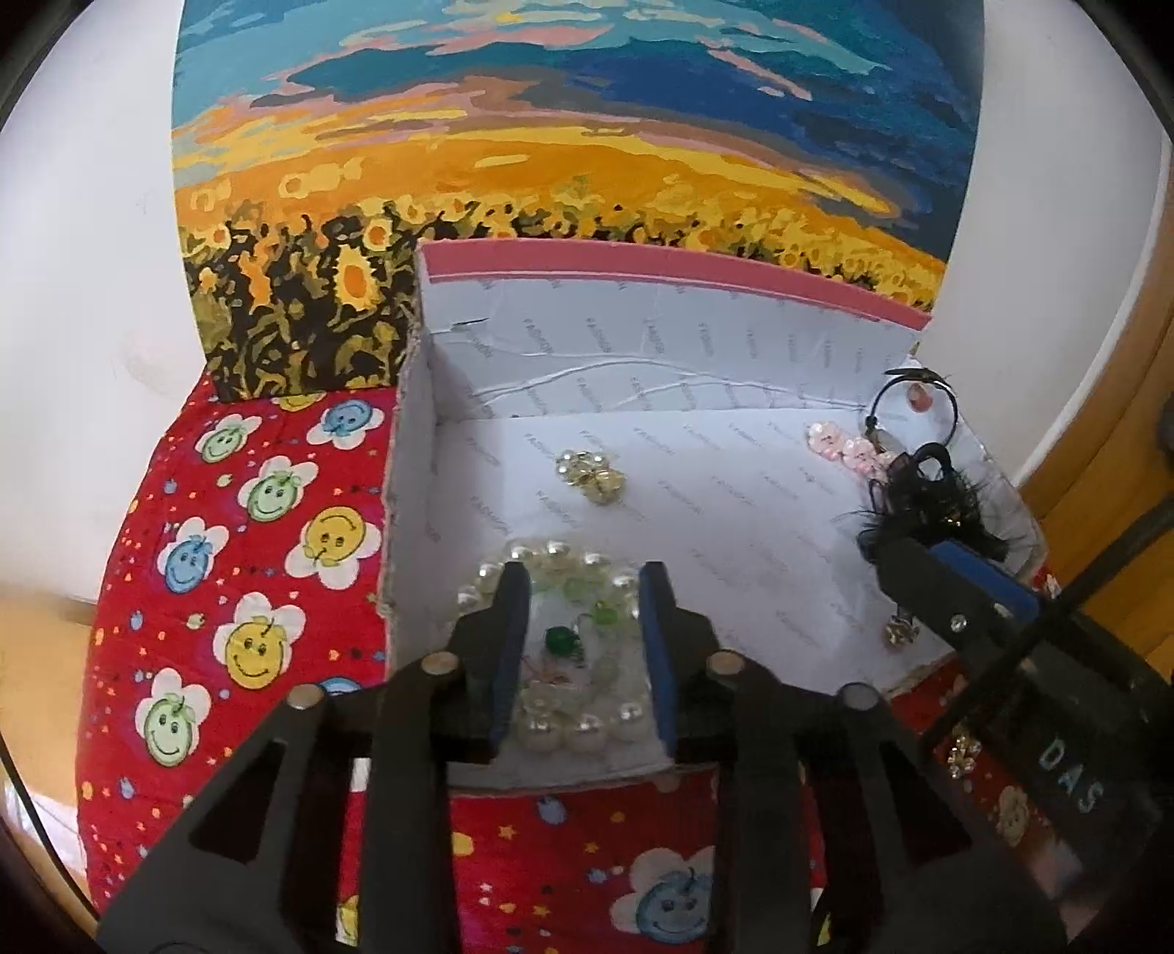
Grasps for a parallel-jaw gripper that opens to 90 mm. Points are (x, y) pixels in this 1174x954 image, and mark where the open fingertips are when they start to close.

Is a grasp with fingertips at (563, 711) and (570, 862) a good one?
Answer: Yes

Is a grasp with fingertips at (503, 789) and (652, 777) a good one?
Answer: No

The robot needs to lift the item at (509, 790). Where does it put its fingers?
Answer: [[555, 743], [566, 834]]

